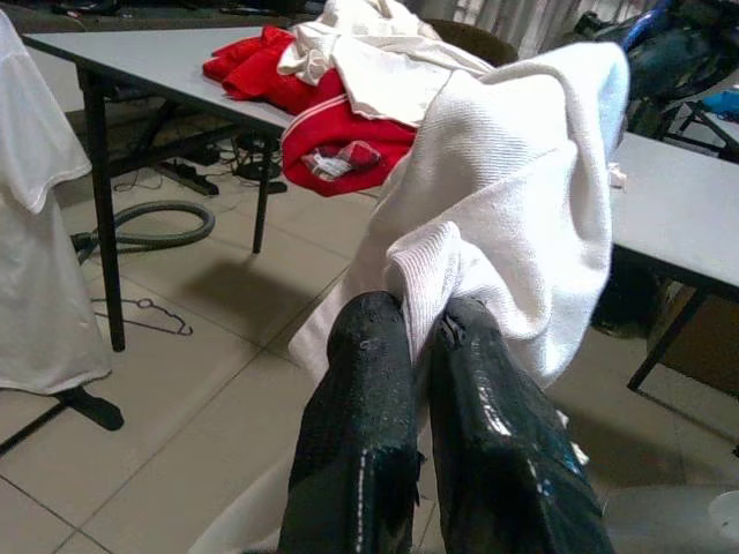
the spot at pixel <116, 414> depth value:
98.2 cm
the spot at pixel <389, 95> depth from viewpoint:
63.7 cm
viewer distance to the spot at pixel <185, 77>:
73.0 cm
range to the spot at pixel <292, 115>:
69.6 cm
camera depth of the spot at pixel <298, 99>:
67.5 cm
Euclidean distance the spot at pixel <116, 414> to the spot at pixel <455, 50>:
96.1 cm
